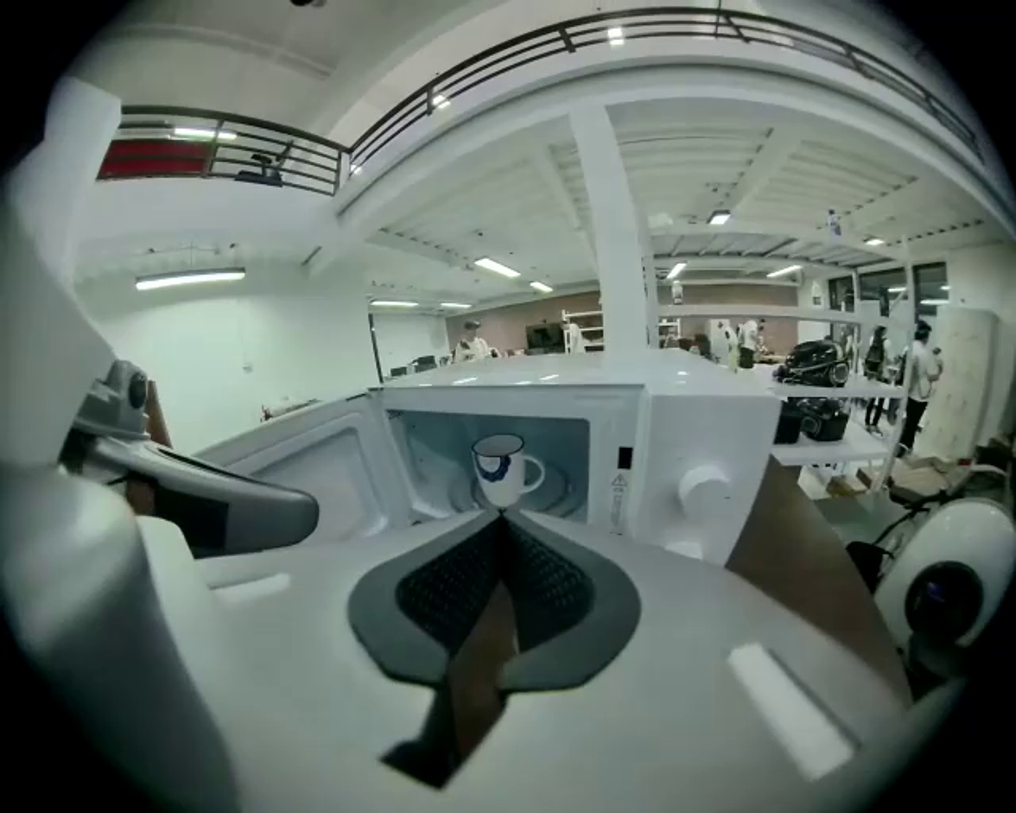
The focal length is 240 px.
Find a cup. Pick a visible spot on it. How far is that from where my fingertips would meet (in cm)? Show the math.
Where the fingertips would meet: pixel (492, 514), depth ≈ 10.7 cm
Cup: pixel (499, 461), depth ≈ 30.5 cm
Forward = object depth − fingertip depth = 30.5 − 10.7 = 19.8 cm
Right of the fingertips ≈ -0.3 cm
Down from the fingertips ≈ 2.5 cm
Straight-line distance = √(forward² + right² + down²) = √(19.8² + (-0.3)² + 2.5²) = 20.0 cm
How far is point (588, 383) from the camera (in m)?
0.19
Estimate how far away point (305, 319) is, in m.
2.59
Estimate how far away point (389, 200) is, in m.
1.46
